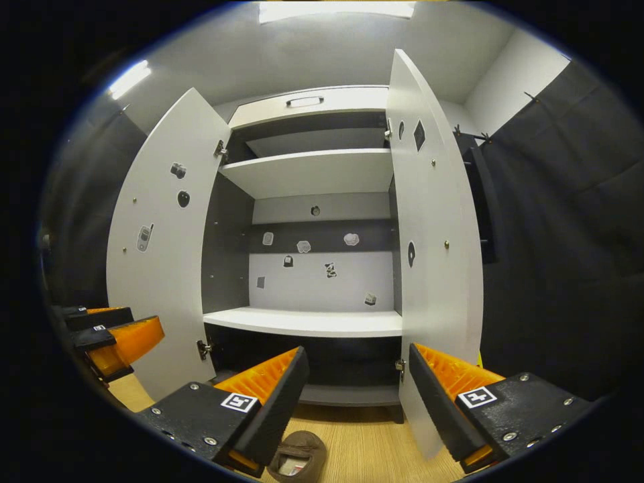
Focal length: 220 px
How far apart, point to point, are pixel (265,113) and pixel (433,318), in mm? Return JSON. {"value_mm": 686}
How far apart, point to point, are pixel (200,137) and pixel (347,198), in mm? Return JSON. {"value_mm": 517}
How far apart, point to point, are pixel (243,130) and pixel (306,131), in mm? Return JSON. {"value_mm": 200}
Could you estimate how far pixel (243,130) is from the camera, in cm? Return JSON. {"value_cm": 54.3}
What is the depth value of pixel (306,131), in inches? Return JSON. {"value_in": 22.8}
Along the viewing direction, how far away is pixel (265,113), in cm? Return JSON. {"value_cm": 51.7}
